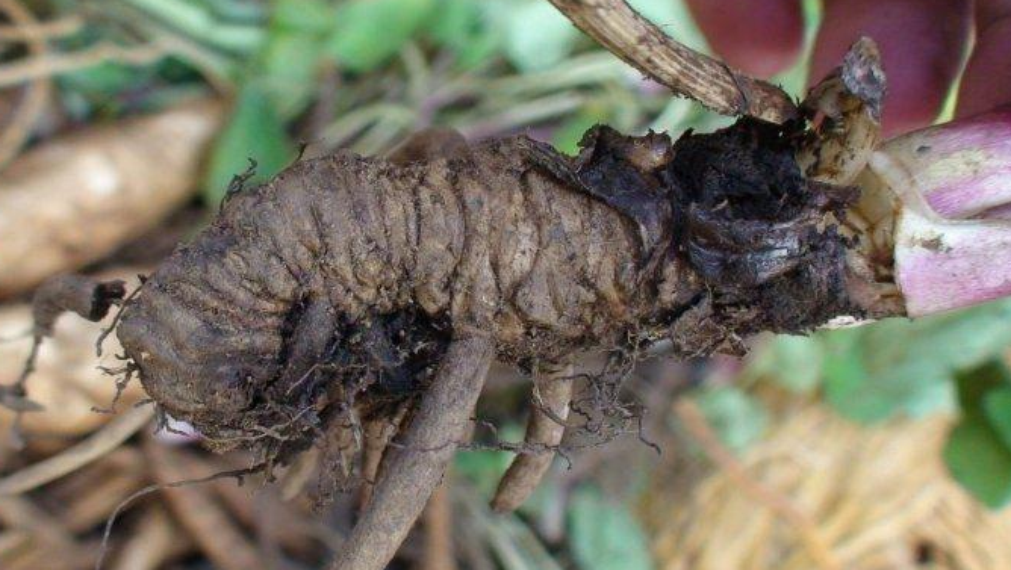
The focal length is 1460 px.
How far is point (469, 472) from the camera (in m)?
0.279
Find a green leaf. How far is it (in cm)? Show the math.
Pixel: (247, 144)
Endpoints: (212, 203), (270, 102)
Span in the image = sqrt((270 - 212)**2 + (203 - 102)**2) = 116 px
Actual span ~ 2.2 cm
Depth = focal length * actual span / span in the image = 1460 * 2.2 / 116 = 27.7 cm
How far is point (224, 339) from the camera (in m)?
0.164
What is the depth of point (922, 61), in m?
0.226
